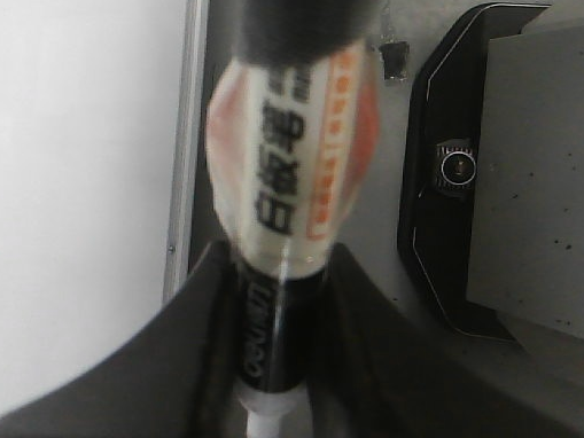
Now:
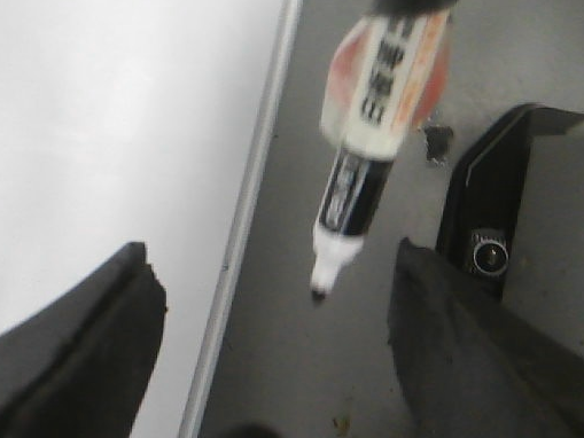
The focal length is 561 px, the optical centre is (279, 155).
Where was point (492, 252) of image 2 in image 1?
[459, 163]
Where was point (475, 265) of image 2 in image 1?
[444, 178]
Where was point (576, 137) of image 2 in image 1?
[531, 35]
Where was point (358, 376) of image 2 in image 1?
hidden
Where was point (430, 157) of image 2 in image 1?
[389, 76]
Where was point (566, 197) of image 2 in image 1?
[527, 99]
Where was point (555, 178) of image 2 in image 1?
[515, 80]
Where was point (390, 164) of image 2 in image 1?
moved
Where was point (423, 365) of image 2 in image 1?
on the gripper
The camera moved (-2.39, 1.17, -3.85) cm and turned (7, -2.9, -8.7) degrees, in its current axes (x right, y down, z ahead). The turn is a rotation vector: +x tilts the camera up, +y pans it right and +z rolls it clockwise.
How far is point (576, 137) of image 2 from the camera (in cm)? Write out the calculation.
Match in image 1: (531, 35)
Lens distortion: small
Without the rotation = (531, 35) rotated by (-7, 2.9, 8.7) degrees = (572, 145)
Disparity in y = 145 − 137 = 8 px, too small to triangulate
Depth by eye ≈ 74.5 cm
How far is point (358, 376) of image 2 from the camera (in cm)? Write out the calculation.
Match in image 1: hidden, so can't triangulate
Depth by eye ≈ 103.8 cm
